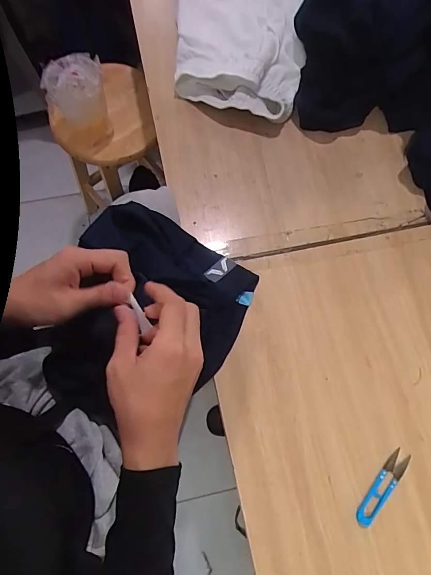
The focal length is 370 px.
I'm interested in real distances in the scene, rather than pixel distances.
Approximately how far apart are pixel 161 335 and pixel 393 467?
17.31 inches

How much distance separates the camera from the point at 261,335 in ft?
1.960

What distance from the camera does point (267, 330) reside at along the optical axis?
1.965 feet

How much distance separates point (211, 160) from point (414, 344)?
1.566 feet

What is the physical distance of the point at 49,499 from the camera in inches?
15.20

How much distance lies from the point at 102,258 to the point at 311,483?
442 mm

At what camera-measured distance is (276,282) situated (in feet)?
2.026

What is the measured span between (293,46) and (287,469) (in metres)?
0.773

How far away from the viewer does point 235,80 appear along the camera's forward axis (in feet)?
2.242

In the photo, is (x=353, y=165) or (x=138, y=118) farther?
(x=138, y=118)

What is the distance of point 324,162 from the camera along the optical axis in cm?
70.5

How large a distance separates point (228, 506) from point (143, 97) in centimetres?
130.9

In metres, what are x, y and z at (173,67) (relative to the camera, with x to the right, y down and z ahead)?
(-0.084, -0.439, 0.737)

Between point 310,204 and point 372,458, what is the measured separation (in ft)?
1.410

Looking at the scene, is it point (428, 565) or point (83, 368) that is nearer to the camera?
point (83, 368)

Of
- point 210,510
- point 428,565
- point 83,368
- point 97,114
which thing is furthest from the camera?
point 210,510

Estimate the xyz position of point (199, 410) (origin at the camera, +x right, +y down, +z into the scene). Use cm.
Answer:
(-5.7, 44.8, 134.2)

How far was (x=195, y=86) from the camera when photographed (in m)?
0.723

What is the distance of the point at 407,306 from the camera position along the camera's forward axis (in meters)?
0.620

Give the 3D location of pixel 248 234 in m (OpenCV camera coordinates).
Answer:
(0.058, -0.093, 0.648)

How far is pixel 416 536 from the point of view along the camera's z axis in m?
0.527

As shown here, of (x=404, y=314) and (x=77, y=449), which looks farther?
(x=404, y=314)

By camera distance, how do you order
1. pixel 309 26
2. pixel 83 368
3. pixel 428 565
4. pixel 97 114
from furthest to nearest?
pixel 97 114, pixel 309 26, pixel 428 565, pixel 83 368
